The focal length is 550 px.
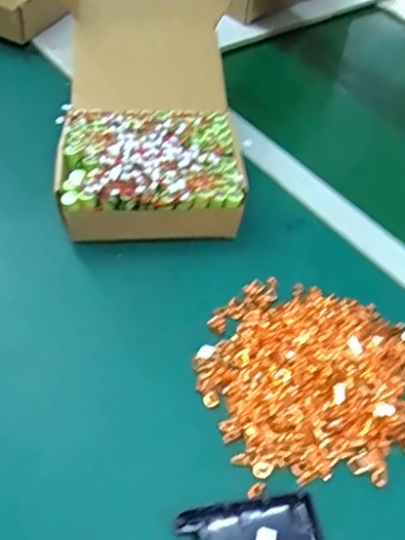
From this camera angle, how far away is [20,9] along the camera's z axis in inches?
26.88

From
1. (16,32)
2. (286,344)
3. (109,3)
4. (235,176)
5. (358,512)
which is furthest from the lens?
(16,32)

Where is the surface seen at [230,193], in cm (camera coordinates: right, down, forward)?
(2.6, -6.9, 50.2)

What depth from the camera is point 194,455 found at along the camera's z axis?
589 mm

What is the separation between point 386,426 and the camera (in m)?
0.42

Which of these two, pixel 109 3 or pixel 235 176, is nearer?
pixel 235 176

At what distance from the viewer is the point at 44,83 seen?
704 mm

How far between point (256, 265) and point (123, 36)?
0.29 metres

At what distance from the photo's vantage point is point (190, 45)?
0.63 meters

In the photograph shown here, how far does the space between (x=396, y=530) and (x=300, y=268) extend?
0.25 m

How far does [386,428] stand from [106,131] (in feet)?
1.20

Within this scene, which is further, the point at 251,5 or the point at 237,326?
the point at 251,5

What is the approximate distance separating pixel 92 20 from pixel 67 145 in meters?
0.16

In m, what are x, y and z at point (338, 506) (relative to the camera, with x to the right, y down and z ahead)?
(0.095, 0.166, 0.391)

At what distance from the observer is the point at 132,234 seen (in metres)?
0.51

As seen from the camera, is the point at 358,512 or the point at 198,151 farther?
the point at 198,151

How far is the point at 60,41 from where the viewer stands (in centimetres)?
75.8

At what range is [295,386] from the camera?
1.382 feet

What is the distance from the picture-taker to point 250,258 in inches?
21.44

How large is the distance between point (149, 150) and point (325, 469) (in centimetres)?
30.9

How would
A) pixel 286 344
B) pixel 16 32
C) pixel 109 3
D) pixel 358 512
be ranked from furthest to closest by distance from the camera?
pixel 16 32
pixel 109 3
pixel 286 344
pixel 358 512

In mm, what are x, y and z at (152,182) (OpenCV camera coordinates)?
(-44, -77, 483)

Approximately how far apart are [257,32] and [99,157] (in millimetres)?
419
